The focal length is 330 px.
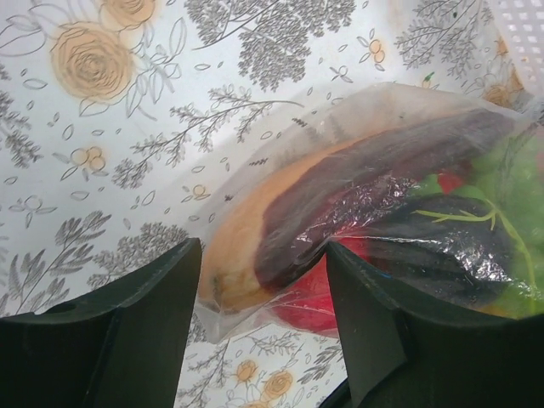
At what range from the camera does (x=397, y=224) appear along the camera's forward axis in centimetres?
16.2

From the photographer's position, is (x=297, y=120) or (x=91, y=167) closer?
(x=91, y=167)

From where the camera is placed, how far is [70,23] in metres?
0.171

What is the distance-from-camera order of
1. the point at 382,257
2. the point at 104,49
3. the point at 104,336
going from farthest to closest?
the point at 104,49
the point at 382,257
the point at 104,336

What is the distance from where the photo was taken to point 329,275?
139mm

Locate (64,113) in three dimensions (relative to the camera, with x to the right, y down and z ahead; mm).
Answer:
(-110, -51, 181)

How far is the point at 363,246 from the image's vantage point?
0.158 m

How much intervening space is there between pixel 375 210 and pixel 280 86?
11.0cm

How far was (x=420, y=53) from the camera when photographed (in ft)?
0.837

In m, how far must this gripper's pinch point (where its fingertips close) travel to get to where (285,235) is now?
0.012

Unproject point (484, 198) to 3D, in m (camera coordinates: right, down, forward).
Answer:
(0.116, -0.005, 0.176)

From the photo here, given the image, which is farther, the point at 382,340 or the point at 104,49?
the point at 104,49

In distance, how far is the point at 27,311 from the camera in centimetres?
20.2

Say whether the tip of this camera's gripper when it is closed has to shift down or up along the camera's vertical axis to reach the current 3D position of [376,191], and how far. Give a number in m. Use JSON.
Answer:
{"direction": "up", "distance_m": 0.026}

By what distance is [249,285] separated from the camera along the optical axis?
0.147 metres

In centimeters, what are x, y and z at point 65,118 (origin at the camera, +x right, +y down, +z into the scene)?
(-11.0, -4.9, 18.2)

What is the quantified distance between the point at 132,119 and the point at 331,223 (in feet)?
0.426

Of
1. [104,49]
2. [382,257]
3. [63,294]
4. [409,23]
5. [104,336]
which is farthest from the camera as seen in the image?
[409,23]

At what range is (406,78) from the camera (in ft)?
0.843

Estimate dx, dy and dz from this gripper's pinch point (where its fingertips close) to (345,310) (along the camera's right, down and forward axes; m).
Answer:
(0.028, 0.017, -0.037)

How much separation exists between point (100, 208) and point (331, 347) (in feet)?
0.760

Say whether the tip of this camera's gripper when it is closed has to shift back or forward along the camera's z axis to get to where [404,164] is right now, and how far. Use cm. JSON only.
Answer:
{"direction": "forward", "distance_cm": 2.7}

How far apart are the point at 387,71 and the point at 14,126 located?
0.244 m

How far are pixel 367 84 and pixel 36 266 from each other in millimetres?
252

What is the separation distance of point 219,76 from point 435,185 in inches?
5.53

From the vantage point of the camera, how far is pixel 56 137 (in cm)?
18.3

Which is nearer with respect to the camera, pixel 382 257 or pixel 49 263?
pixel 382 257
